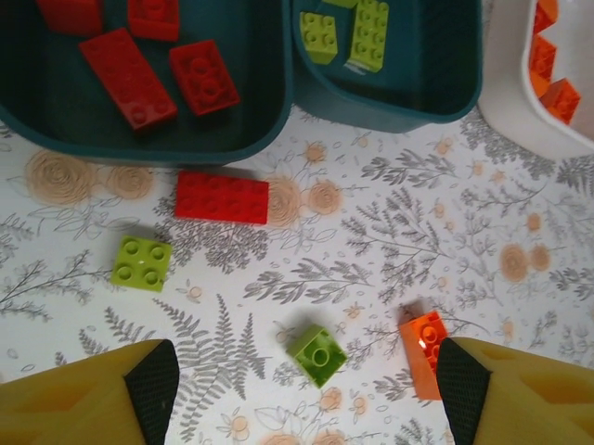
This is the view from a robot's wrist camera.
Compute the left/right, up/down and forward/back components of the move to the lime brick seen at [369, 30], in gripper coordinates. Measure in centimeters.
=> Right: 5.9 cm, up: 8.7 cm, forward: 29.5 cm
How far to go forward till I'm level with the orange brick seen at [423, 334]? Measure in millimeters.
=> 159 mm
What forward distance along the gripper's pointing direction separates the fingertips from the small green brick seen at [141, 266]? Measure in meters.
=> 0.124 m
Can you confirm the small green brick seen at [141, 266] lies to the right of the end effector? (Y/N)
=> N
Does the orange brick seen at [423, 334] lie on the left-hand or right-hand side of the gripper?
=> Right
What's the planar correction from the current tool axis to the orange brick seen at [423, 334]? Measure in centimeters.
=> Right: 10.0 cm, down: 14.1 cm
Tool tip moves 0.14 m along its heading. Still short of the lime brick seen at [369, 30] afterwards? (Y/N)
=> Y
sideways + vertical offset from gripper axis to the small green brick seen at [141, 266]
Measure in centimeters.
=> Left: 10.3 cm, down: 5.3 cm
